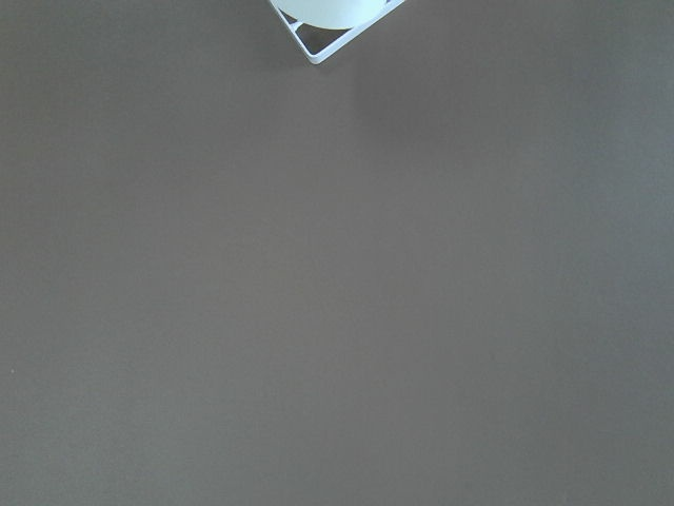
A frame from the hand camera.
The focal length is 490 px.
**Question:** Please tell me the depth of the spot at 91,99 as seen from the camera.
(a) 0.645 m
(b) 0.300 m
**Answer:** b

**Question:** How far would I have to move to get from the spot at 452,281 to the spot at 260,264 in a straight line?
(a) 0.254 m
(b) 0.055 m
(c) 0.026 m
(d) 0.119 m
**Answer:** d

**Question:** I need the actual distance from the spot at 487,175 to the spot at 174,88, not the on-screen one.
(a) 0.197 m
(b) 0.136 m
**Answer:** a

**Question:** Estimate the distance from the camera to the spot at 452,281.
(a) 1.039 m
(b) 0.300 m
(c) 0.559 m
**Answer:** b

